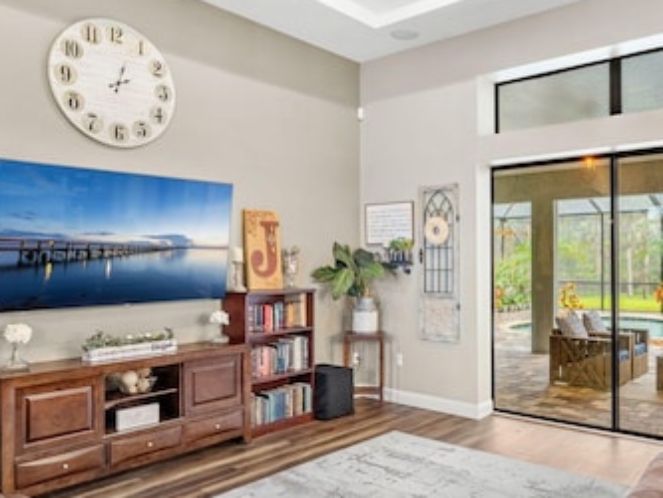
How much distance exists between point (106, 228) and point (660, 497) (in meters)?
3.69

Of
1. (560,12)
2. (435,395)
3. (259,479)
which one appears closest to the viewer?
(259,479)

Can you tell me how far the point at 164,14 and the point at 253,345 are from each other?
2.72 m

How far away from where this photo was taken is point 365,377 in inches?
237

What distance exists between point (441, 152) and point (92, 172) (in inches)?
116

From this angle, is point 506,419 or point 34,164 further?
point 506,419

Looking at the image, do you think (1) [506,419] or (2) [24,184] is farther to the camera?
(1) [506,419]

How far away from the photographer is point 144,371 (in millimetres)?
4239

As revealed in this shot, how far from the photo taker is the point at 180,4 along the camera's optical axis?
4775 mm

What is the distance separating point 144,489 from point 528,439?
279cm

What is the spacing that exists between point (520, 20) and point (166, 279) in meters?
3.61

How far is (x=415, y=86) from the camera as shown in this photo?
222 inches

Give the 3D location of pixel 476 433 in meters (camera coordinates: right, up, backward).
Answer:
(1.21, -1.52, -4.63)

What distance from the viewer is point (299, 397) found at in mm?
5067

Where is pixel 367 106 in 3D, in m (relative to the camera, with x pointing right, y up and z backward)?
(0.41, 1.49, -6.08)

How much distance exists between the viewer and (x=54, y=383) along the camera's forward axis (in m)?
3.70

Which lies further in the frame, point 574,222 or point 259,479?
point 574,222

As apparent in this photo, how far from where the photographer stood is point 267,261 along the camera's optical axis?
5250 mm

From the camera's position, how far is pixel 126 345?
411cm

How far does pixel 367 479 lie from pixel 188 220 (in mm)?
2351

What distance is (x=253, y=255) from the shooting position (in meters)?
5.16

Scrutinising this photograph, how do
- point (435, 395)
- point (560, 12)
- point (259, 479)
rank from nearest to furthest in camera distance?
1. point (259, 479)
2. point (560, 12)
3. point (435, 395)

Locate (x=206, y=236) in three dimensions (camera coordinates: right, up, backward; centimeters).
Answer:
(-96, 10, -476)
